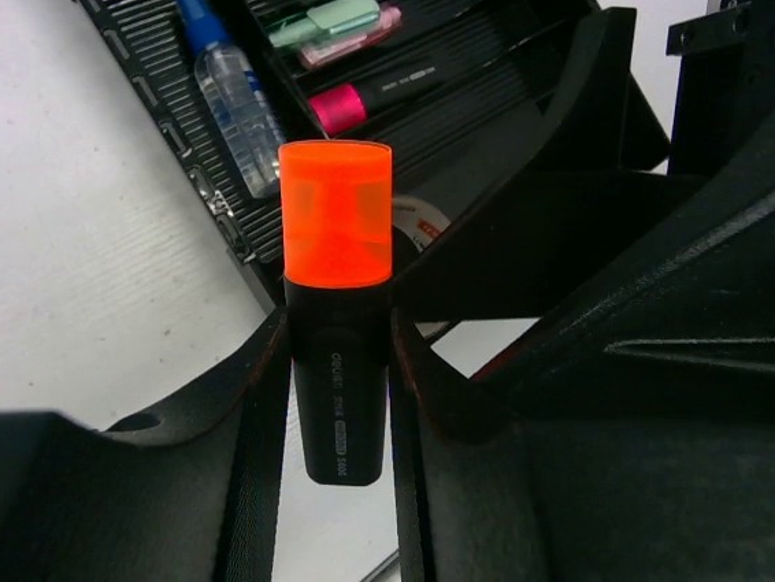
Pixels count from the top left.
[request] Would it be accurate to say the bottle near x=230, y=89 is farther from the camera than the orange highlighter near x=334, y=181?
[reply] yes
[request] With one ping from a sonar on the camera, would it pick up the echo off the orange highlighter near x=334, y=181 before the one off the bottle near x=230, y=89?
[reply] yes
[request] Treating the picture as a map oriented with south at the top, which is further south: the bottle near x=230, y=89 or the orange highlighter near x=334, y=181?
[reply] the bottle
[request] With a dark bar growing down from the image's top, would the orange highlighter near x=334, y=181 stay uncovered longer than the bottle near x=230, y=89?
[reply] yes
